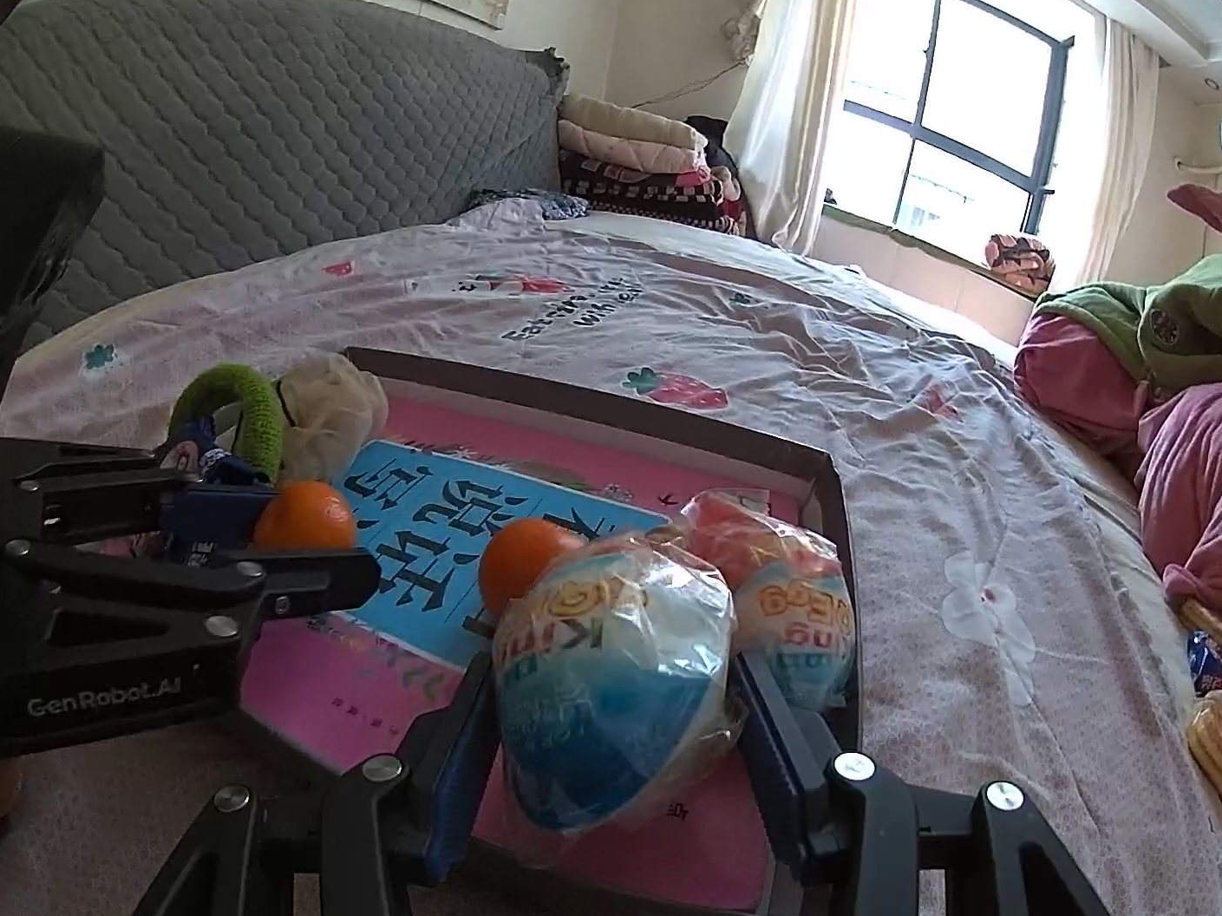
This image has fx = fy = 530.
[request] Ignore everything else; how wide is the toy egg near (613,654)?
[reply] approximately 4.3cm
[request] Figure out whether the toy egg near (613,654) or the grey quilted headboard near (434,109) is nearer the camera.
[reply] the toy egg
